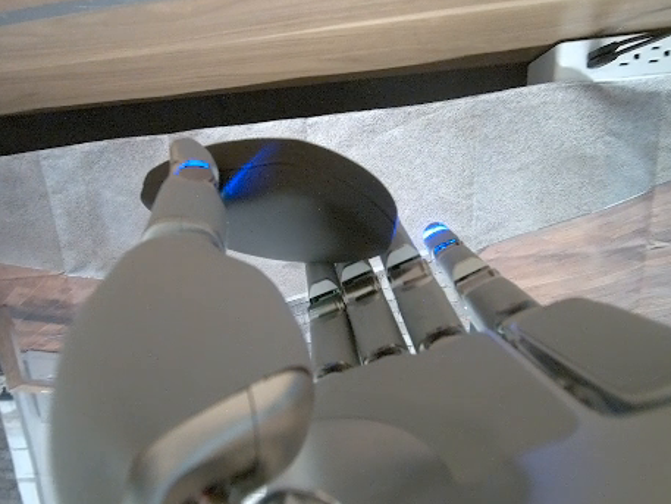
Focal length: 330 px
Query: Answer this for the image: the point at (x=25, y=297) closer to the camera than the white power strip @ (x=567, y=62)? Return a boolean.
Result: false
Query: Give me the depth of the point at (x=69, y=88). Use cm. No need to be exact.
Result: Somewhere near 45 cm.
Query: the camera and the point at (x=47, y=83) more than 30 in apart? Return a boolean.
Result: false
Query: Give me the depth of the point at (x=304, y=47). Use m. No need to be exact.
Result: About 0.39 m.
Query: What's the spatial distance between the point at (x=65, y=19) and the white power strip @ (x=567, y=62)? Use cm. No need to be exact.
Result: Close to 55 cm.
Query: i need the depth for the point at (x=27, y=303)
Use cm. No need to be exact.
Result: The point at (x=27, y=303) sits about 54 cm away.
